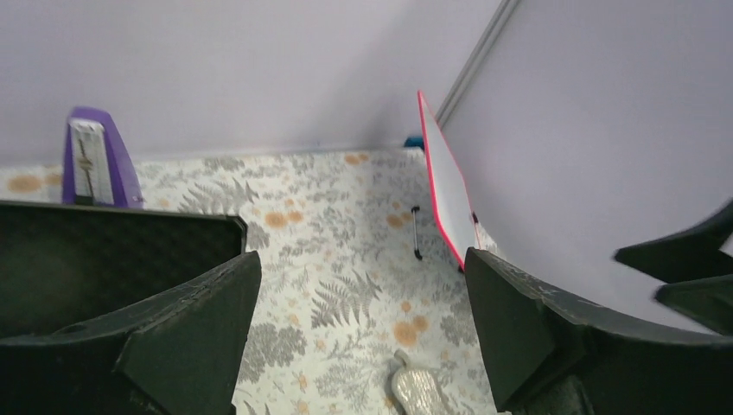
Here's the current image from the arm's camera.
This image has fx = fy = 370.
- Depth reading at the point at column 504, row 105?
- About 91.6 centimetres.
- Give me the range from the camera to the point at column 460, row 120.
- About 102.5 centimetres.
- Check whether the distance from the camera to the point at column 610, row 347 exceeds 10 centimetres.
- No.
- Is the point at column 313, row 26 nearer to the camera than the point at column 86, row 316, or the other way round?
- The point at column 86, row 316.
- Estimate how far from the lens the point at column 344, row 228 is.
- About 76.0 centimetres.
